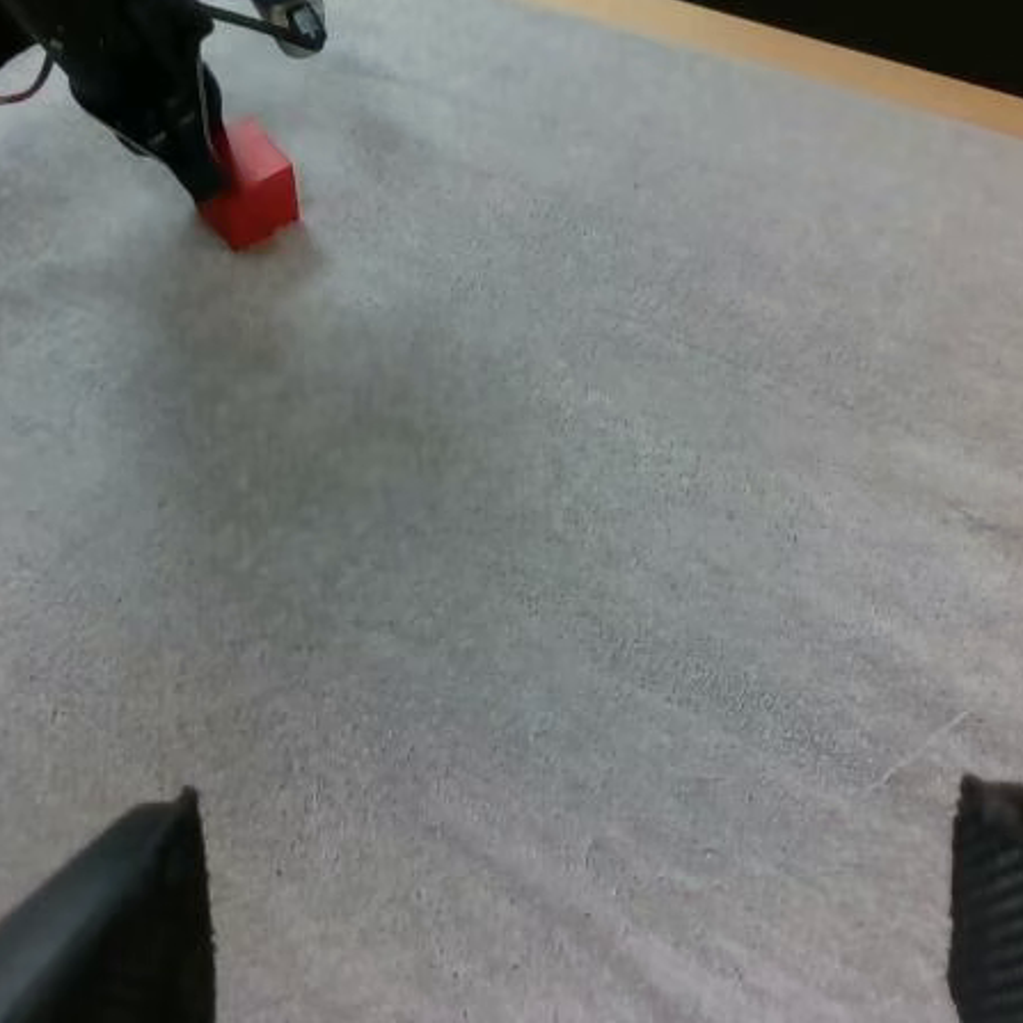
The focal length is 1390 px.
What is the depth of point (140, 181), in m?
0.737
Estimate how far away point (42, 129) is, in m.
0.778
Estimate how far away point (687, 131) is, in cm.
71.1
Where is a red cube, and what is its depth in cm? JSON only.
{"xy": [252, 181], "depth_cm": 67.3}
